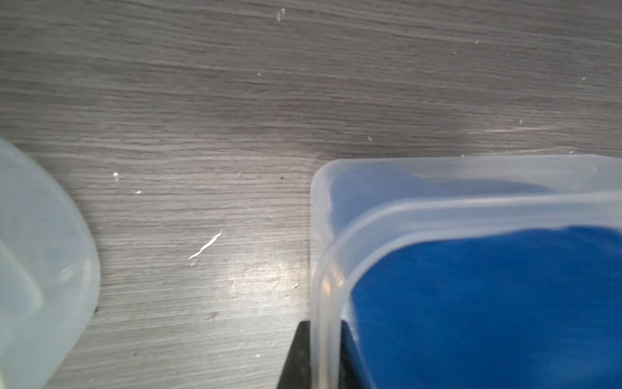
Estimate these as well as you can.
Input: Is the spot at pixel (460, 107) more distant from the camera than 8cm? Yes or no?
Output: Yes
Input: Could you figure out which of the spot at pixel (509, 117) and the spot at pixel (10, 5) is farther away?
Output: The spot at pixel (509, 117)
Input: how about the spot at pixel (175, 164), is it farther than 7cm from the camera
Yes or no?
Output: Yes
Input: Compared with the spot at pixel (591, 86), is the spot at pixel (152, 38) farther from the camera? Yes or no?
Output: No
